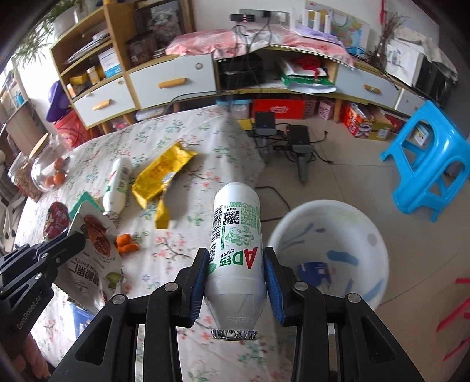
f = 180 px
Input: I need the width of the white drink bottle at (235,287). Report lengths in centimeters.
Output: ~3cm
